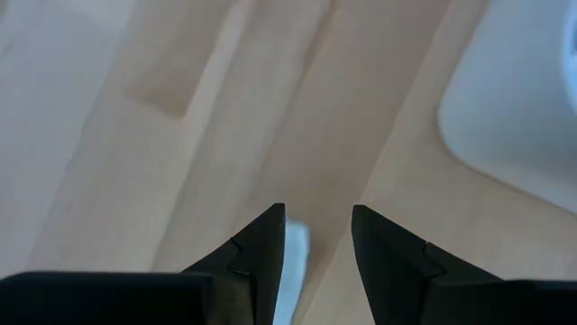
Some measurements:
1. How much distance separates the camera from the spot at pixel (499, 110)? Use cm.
about 11.8 cm
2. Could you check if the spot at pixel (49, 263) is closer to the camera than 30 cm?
yes
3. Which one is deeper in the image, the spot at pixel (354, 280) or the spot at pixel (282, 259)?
the spot at pixel (354, 280)
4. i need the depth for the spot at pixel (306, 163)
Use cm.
about 13.8 cm
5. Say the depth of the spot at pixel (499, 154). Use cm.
about 12.1 cm
